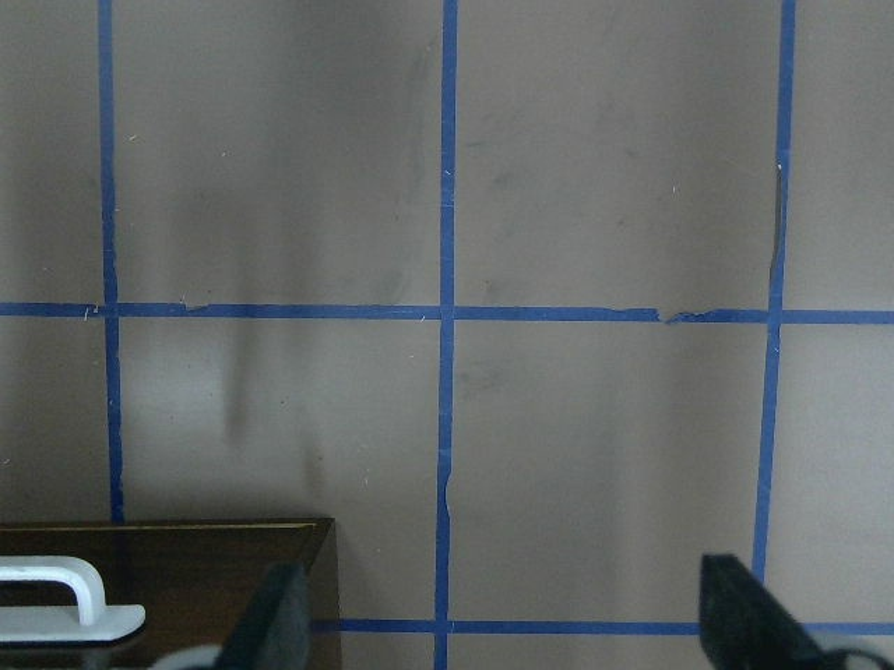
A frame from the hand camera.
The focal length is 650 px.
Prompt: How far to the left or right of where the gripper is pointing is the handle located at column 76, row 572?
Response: Left: 21 cm.

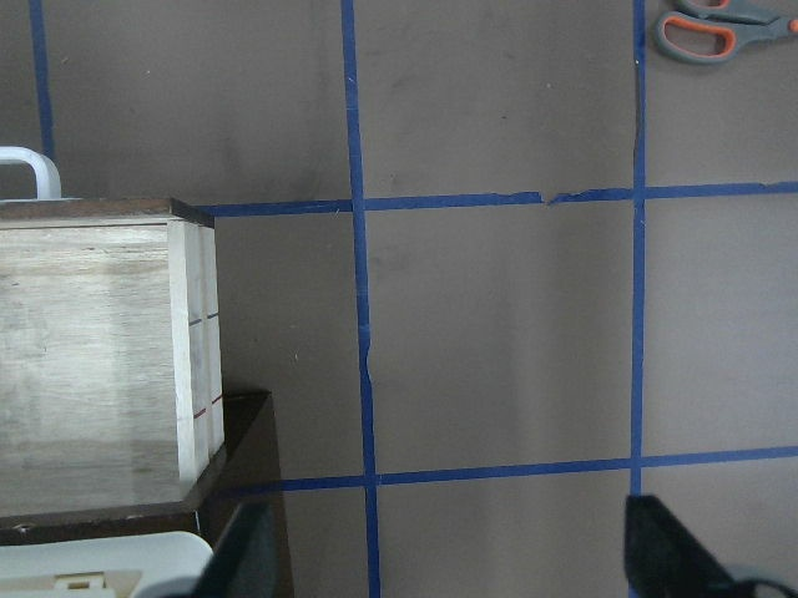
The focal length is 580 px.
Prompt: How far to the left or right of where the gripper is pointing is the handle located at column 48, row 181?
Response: Left: 21 cm.

